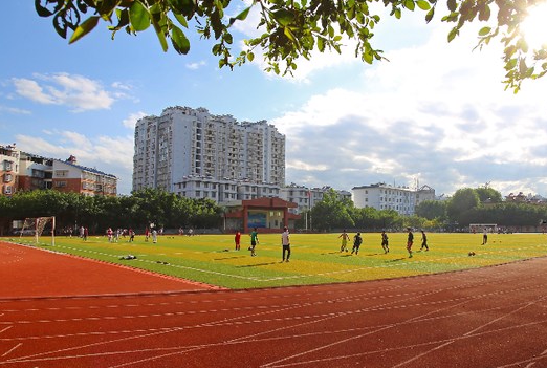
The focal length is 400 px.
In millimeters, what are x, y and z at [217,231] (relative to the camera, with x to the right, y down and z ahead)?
(-11064, 9382, 80170)

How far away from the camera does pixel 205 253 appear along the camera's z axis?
1154 inches

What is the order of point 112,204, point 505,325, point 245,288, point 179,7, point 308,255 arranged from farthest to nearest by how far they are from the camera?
point 112,204 > point 308,255 > point 245,288 > point 505,325 > point 179,7

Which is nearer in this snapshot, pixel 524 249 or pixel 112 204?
pixel 524 249

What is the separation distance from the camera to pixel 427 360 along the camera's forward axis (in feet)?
22.3

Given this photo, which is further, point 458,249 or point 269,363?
point 458,249

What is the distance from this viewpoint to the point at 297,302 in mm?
11686

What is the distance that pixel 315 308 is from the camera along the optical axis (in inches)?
426

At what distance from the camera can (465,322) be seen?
30.5 ft

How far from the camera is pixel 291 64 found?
689cm

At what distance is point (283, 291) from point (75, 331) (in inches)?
257

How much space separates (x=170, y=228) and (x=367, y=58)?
72.9 meters

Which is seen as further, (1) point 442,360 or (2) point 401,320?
(2) point 401,320

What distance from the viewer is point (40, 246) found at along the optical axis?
37292 mm

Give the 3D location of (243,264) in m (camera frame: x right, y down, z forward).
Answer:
(-1.57, 4.30, 21.42)

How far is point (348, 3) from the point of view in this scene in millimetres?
5732

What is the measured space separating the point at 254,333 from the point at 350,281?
7992mm

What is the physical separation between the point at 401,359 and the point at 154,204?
69.2 metres

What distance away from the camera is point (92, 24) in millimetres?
1980

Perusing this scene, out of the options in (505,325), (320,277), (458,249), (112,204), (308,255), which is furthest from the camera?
(112,204)

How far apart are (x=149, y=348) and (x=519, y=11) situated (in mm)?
8211

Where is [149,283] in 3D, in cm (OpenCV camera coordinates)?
(-466, 375, 1532)

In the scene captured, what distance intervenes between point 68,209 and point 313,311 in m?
65.2
